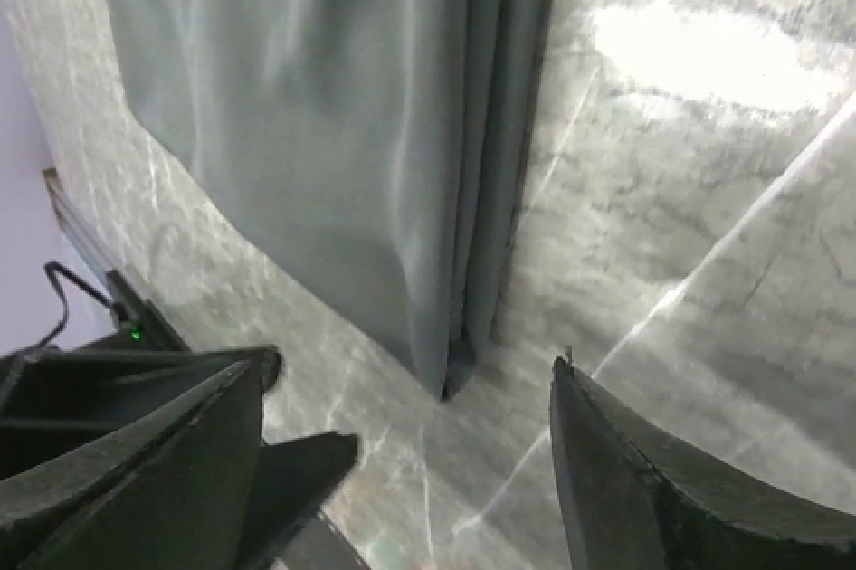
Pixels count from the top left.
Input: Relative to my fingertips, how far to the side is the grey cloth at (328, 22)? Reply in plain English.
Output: Something like 2.0 cm to the left.
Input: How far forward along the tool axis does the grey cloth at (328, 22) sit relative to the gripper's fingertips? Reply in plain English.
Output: Close to 7.9 cm.
